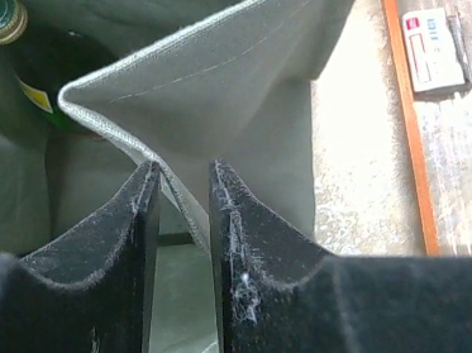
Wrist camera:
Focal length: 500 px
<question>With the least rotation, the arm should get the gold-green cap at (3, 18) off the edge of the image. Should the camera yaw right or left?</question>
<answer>Right</answer>
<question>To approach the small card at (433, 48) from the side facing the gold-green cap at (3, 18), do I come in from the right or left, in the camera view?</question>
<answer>Left</answer>
